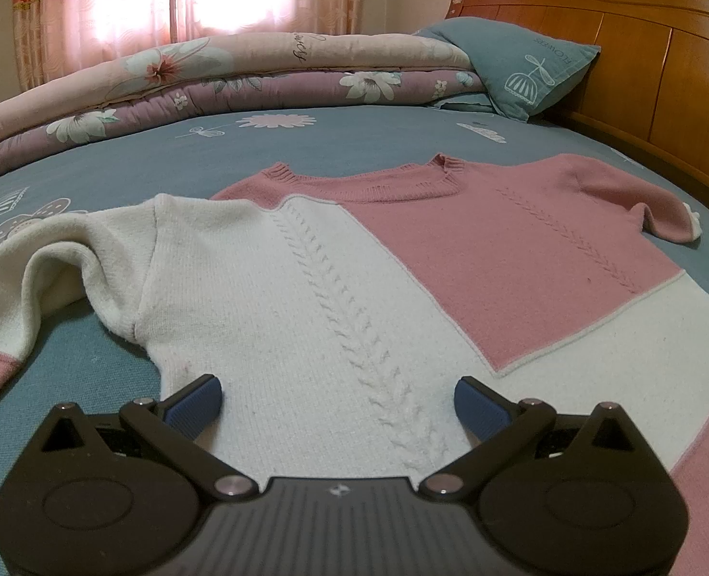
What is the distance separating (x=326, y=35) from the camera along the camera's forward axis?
73.6 cm

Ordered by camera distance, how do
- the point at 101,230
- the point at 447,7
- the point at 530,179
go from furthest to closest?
the point at 447,7 > the point at 530,179 > the point at 101,230

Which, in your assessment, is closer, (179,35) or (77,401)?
(77,401)

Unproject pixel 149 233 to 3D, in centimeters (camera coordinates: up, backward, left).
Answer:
(3.2, -18.1, 11.8)

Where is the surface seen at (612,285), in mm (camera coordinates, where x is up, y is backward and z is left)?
(3, -220, -195)

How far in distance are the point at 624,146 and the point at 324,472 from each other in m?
1.07

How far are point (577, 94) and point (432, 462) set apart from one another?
116.4 cm

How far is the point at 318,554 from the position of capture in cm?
4.2

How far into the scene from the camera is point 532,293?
20.8cm

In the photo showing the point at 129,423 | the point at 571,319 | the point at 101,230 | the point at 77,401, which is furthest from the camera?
the point at 571,319

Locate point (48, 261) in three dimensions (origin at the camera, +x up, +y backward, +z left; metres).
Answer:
(0.016, -0.147, 0.172)

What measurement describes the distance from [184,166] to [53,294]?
0.29 metres

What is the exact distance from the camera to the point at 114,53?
4.620ft

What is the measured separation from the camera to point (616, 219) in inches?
11.97

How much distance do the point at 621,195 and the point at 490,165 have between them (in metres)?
0.17

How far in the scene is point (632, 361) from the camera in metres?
0.16

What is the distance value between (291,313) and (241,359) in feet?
0.13

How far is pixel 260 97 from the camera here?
717mm

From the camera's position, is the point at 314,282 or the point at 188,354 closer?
the point at 188,354

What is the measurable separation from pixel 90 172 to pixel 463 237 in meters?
0.52

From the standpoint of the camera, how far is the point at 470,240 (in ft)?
0.84

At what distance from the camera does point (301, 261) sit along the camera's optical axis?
22.1 centimetres

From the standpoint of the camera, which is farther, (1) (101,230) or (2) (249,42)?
(2) (249,42)
